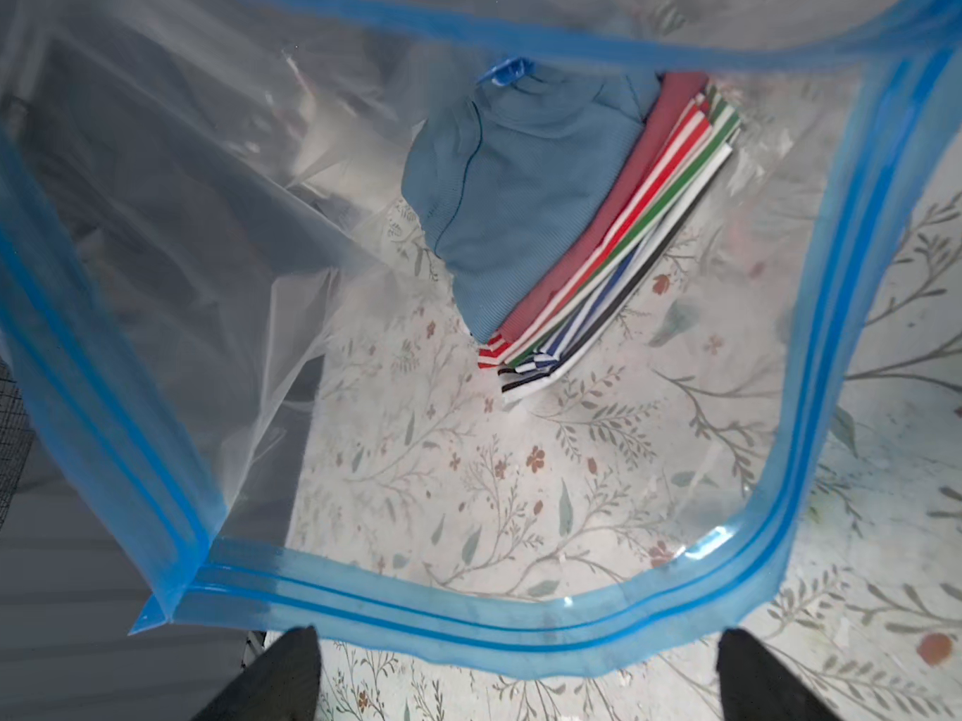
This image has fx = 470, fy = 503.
Moving forward 440 millimeters along where it's aimed, does the hand stay short of the pink garment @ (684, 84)? (Y/N)
N
How far should the fingers shift up or down, in the wrist frame, to be in line with the pink garment in millimeters? Tell me briefly.
About 109 millimeters up.
If I wanted my jaws lined up with the pink garment, how far would I slide sideways in millimeters? Tell me briefly.
For the pink garment: 82 millimeters right.
